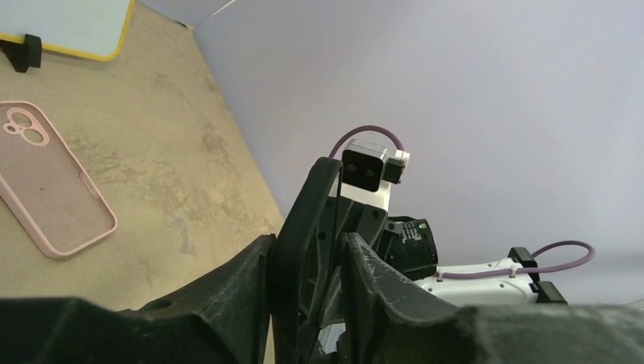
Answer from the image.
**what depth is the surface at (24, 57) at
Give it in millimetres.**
Looks like 326 millimetres.

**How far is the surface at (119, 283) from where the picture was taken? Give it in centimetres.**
About 33.2 centimetres from the camera.

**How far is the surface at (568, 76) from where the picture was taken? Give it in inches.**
The depth is 25.9 inches.

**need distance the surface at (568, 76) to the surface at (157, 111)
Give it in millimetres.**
That's roughly 783 millimetres.

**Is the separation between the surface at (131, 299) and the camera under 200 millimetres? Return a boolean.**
False

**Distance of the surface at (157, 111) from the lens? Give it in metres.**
The depth is 0.519 metres.

